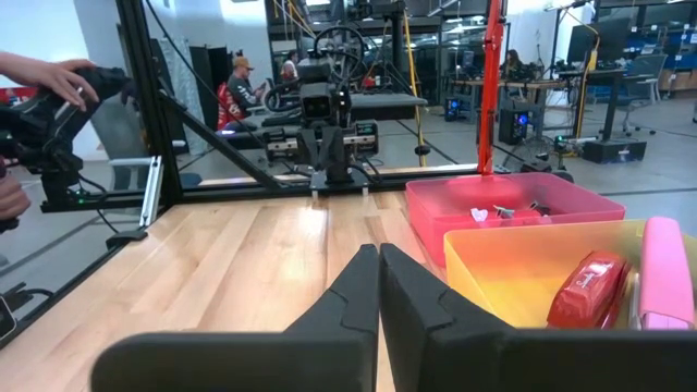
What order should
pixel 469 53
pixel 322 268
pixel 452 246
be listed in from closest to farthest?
1. pixel 452 246
2. pixel 322 268
3. pixel 469 53

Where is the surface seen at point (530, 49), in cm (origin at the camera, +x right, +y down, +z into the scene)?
(245.4, -196.6, 462.8)

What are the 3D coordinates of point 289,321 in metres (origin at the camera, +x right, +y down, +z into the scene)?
(-0.061, 0.133, 0.378)

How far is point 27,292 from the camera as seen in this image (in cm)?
40.7

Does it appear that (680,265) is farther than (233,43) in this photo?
No

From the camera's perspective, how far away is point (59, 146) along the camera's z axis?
28.14 inches

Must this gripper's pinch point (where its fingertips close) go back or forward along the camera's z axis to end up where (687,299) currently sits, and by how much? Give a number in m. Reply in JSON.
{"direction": "forward", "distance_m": 0.176}

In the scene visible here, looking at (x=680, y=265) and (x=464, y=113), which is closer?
(x=680, y=265)

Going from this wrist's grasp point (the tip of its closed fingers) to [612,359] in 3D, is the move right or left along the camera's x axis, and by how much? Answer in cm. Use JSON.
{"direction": "right", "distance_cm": 1.6}

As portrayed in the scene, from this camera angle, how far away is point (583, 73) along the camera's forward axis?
353.5cm

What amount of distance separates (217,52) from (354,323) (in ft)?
18.00

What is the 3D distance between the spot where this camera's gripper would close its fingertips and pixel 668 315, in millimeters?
308

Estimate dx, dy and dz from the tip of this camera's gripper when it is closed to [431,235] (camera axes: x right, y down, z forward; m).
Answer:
(0.106, 0.032, 0.368)

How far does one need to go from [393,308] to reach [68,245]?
726 mm

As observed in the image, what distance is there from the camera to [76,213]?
2.510 ft

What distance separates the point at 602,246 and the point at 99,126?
250.3 cm

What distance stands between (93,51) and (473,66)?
4968mm

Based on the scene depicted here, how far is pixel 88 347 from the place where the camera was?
35.4cm

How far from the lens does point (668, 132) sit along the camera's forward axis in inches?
183.40

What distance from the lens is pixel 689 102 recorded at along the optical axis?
18.747 ft

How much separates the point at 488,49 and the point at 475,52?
5316 millimetres

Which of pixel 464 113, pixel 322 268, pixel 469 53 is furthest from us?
pixel 464 113

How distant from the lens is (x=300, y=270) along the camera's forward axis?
476 millimetres

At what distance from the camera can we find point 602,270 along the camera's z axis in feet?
1.08

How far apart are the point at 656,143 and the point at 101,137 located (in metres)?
5.68

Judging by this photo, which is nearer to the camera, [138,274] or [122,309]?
[122,309]

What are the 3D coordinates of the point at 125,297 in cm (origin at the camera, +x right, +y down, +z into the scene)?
(-27.2, 12.4, 43.3)
